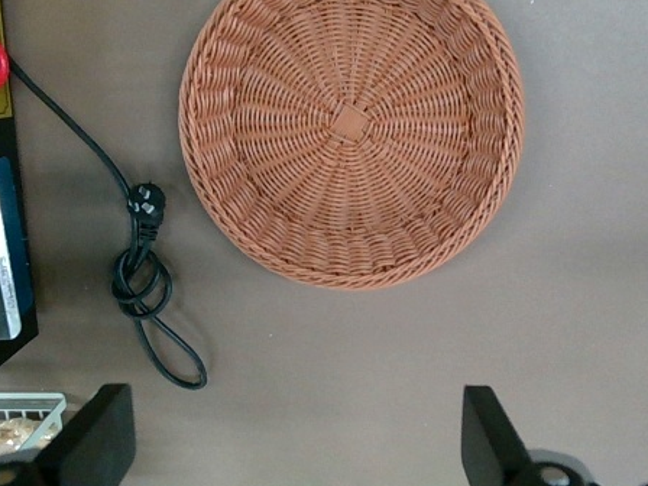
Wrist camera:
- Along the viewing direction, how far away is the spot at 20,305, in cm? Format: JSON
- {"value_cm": 53.7}
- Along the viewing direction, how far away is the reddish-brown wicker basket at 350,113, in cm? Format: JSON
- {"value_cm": 50.9}
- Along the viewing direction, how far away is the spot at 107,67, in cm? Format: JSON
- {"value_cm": 52.5}
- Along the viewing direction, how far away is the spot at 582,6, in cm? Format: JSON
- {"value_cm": 48.0}
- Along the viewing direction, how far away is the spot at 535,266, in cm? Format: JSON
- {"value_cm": 55.8}
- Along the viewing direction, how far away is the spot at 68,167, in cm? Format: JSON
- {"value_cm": 55.8}
